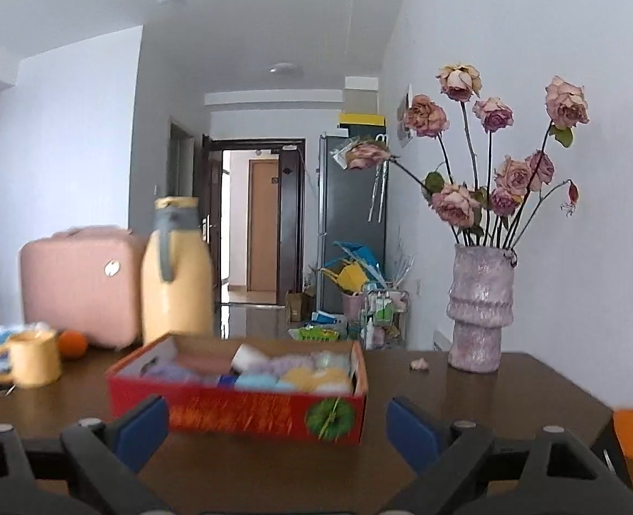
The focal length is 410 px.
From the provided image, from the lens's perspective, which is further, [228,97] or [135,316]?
[228,97]

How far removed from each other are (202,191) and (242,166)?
34.58 inches

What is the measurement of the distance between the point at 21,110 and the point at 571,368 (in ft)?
13.469

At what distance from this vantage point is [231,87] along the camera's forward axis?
4.483m

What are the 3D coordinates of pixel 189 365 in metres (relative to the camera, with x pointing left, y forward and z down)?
(0.209, 0.630, 0.175)

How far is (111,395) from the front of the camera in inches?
18.06

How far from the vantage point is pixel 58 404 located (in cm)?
48.9

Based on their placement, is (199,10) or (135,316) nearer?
(135,316)

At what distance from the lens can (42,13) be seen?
2.200m

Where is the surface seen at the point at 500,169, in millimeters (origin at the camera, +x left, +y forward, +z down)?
(-314, 634, -155)

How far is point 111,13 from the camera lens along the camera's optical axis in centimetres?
248.2

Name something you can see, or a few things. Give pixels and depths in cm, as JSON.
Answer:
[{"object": "dark wooden table", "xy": [267, 464], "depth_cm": 40.7}, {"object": "red box", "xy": [237, 412], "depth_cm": 45.4}]

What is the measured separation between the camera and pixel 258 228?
5.339 metres

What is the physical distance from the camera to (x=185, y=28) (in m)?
2.940

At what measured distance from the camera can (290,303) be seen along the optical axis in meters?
4.437

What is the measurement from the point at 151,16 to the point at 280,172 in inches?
108.80

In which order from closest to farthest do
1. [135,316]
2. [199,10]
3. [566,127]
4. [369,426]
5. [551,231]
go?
[369,426] < [566,127] < [135,316] < [551,231] < [199,10]

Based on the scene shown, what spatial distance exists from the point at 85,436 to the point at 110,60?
11.765 feet
